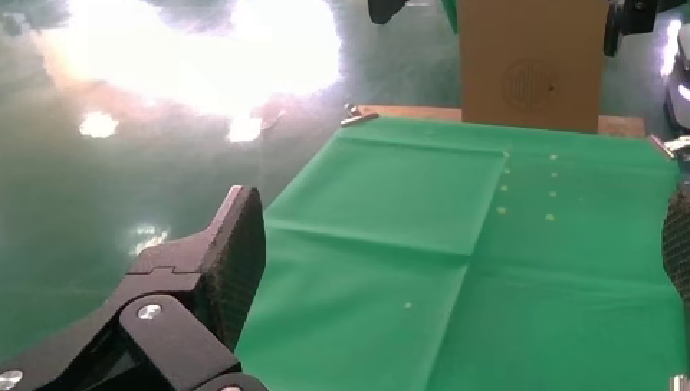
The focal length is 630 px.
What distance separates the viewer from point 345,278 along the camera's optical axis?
803 mm

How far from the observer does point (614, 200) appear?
890mm

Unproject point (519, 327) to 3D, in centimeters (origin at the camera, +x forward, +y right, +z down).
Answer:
(71.9, 20.5, 15.4)

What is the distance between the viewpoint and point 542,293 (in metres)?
0.757

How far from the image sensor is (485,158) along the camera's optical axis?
1001mm

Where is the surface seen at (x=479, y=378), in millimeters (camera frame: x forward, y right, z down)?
(666, 145, 197)

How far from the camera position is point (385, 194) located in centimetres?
93.9

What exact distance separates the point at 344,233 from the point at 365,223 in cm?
3.7

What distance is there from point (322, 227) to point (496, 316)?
0.277 m

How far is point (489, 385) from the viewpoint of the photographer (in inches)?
25.91

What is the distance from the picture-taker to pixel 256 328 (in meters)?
0.745

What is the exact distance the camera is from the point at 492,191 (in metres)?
0.928

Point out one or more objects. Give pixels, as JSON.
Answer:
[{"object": "narrower brown cardboard box", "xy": [532, 56]}]

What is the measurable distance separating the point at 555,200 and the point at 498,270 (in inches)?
7.13

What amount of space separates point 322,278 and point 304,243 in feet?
0.241
